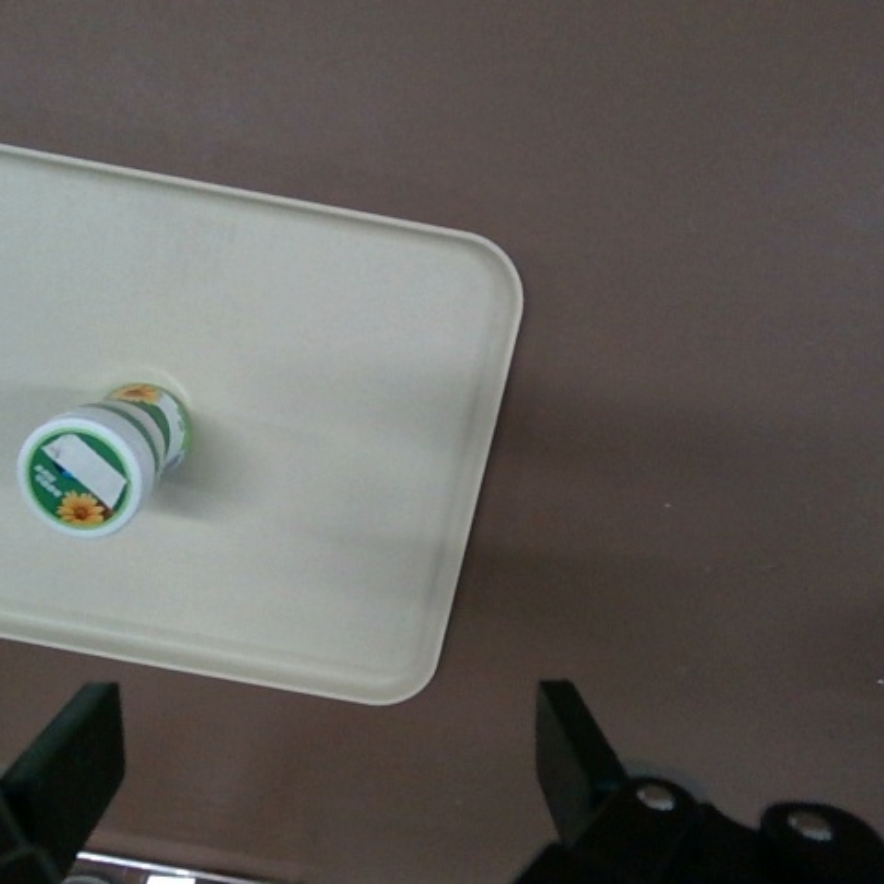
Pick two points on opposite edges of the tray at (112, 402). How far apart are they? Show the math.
True size ≈ 27.1 cm
Edges: (66, 648), (156, 176)
Apparent size = √((156 − 66)² + (648 − 176)²) = 481 px
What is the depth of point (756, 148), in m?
0.34
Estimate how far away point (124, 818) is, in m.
0.46
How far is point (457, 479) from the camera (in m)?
0.38
